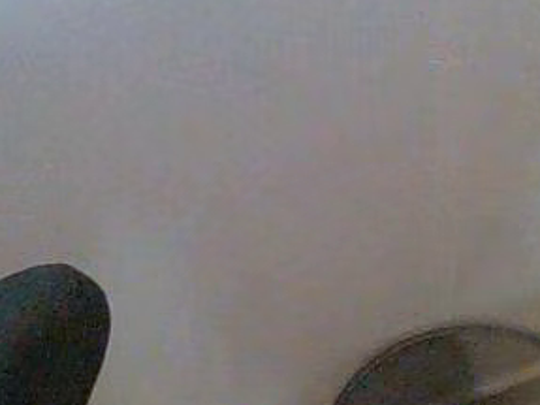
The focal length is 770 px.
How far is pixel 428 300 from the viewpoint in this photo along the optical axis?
0.62 meters

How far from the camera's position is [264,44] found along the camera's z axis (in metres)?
0.39

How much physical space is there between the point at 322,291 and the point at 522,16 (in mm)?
239

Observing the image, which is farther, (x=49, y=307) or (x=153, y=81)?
(x=153, y=81)

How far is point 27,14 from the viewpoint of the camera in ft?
1.10

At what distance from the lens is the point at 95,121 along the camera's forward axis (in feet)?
1.28

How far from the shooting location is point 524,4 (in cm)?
43.3

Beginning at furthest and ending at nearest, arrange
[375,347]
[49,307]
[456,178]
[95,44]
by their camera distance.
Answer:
[375,347]
[456,178]
[95,44]
[49,307]

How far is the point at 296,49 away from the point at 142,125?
0.09 meters

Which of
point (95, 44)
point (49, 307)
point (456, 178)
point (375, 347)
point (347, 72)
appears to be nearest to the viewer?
point (49, 307)

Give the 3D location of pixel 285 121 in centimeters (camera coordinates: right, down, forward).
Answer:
(0.9, -4.5, 43.6)

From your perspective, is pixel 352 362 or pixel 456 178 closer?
pixel 456 178

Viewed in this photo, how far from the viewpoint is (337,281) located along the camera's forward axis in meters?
0.57

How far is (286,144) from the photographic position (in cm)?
44.9

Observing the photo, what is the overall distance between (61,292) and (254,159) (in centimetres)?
36.0

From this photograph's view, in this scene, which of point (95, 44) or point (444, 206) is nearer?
point (95, 44)

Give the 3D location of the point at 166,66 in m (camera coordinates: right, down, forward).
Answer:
(-0.050, -0.066, 0.383)

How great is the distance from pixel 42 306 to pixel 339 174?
1.326ft

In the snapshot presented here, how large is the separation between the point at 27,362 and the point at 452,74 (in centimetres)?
40.9

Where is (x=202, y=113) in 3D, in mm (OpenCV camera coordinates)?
(-36, -46, 411)

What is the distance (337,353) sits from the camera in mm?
644

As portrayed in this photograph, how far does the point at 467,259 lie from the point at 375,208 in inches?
4.85

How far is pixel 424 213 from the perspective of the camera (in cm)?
54.1
